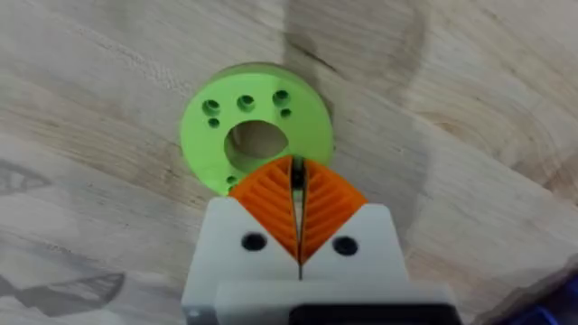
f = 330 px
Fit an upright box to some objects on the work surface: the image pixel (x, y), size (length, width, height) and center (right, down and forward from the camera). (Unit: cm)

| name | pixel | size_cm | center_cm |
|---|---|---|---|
| green plastic ring | [273, 94] | [8.4, 6.5, 2.4] | [-2.1, -2.4, 19.2] |

